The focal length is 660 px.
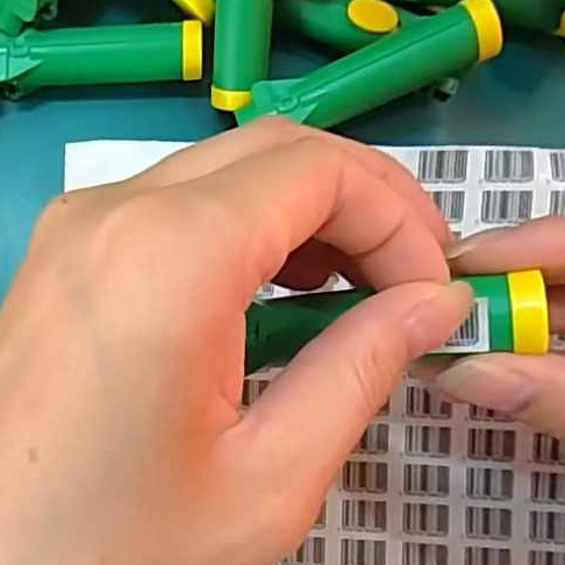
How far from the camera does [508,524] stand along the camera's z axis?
0.236 meters

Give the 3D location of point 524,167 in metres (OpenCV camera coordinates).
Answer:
(0.073, -0.035, 0.239)

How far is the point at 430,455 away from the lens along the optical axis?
9.25 inches

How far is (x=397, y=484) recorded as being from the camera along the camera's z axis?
0.232 metres

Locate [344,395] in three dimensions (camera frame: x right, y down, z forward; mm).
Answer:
(11, 22, 130)

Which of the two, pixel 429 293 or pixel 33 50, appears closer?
pixel 429 293

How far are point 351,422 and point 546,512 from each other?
139 mm

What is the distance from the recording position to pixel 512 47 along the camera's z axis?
0.264 metres

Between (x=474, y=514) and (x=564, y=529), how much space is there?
0.091ft

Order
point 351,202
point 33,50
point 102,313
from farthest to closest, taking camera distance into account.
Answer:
1. point 33,50
2. point 351,202
3. point 102,313

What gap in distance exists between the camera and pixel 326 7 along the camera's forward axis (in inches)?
9.46

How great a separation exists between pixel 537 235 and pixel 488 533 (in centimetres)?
12.0

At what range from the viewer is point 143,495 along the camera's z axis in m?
0.102

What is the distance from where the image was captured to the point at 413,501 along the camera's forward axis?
0.763 feet

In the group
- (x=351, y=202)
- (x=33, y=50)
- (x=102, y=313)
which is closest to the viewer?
(x=102, y=313)

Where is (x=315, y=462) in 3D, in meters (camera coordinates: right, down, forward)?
(0.005, 0.033, 0.121)

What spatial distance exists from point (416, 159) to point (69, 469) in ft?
0.565

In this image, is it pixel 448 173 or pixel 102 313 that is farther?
pixel 448 173

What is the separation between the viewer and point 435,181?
23.8 centimetres

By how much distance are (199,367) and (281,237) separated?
27mm

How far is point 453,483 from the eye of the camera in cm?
23.5

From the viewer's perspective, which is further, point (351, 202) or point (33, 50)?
point (33, 50)
